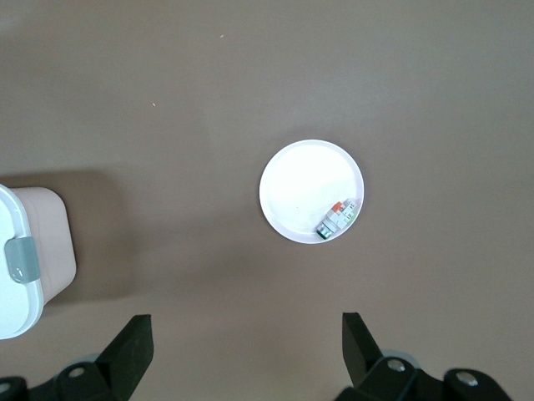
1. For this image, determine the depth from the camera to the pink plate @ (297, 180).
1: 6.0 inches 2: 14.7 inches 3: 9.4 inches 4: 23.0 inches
4
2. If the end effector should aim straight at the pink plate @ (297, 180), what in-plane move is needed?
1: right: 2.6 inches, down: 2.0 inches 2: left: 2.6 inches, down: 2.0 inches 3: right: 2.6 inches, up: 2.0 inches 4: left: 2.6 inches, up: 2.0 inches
3
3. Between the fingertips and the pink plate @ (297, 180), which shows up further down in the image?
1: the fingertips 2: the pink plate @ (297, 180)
1
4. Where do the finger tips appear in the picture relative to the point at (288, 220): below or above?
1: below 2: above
1
